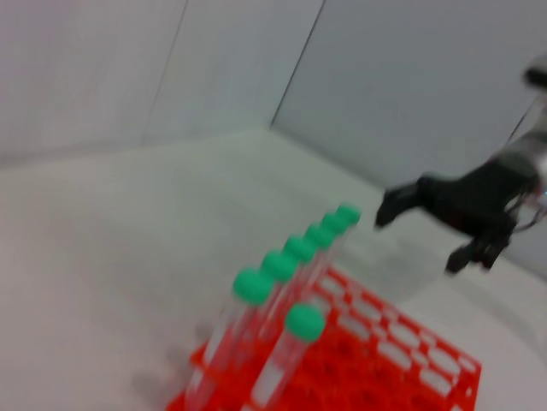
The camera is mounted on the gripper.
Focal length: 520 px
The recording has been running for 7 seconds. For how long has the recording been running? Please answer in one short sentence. The recording has been running for 7 seconds.
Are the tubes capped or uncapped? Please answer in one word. Capped
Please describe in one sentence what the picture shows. The picture shows a red rack holding several clear tubes with green caps on a pale surface, with a black robotic gripper at the right.
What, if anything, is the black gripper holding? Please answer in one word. Nothing
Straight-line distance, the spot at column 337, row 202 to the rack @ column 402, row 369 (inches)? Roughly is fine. The distance is about 15 inches.
